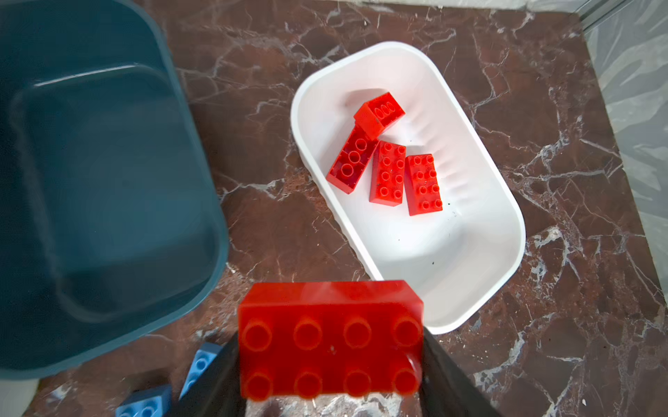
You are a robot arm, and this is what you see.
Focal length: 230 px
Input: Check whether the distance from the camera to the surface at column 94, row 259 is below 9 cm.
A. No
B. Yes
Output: A. No
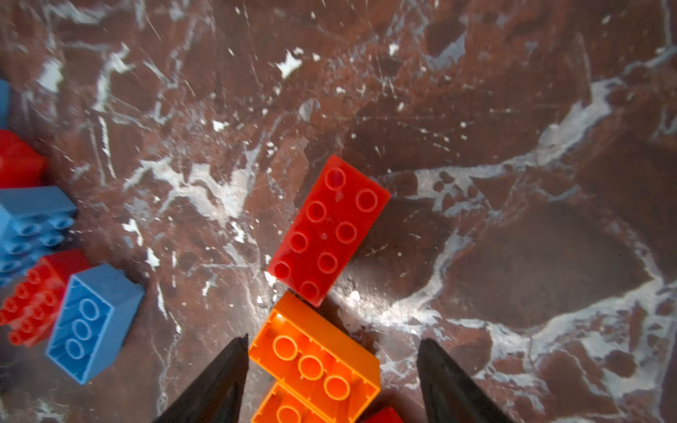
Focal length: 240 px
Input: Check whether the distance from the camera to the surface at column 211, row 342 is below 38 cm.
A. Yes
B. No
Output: A. Yes
